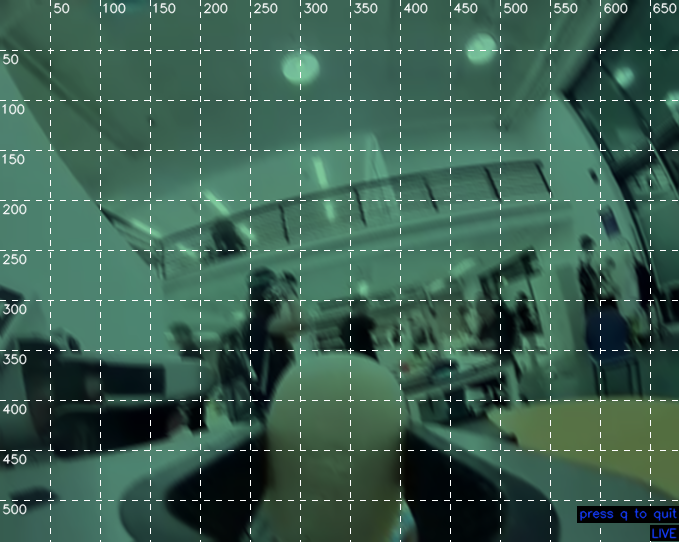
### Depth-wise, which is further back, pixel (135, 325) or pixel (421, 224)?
pixel (421, 224)

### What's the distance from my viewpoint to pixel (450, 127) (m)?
4.52

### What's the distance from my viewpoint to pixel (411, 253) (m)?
4.12

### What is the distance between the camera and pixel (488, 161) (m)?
4.26

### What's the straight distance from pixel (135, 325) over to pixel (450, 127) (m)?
5.69

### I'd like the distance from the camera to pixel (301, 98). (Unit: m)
4.32

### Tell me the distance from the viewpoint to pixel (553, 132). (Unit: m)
3.58

